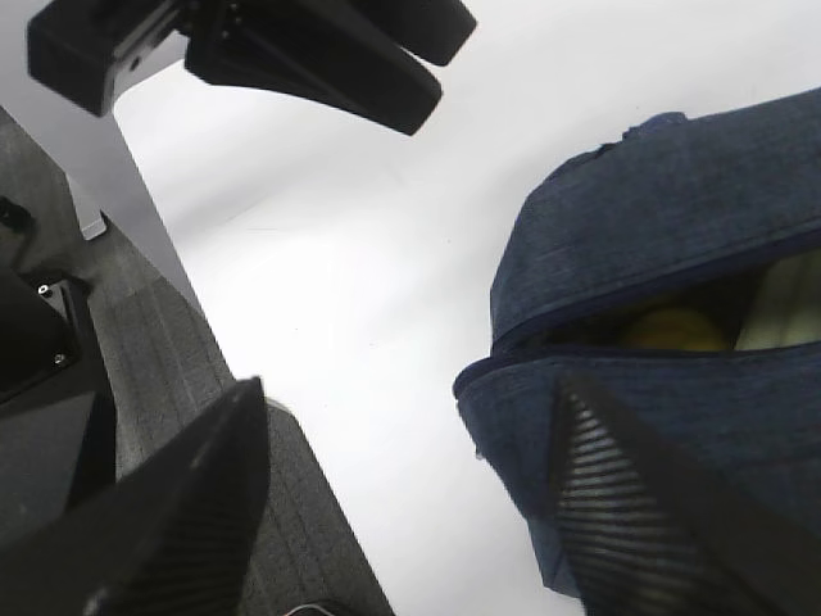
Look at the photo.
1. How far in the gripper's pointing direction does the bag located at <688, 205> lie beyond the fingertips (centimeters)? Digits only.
11
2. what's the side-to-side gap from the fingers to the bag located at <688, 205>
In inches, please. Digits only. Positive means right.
4
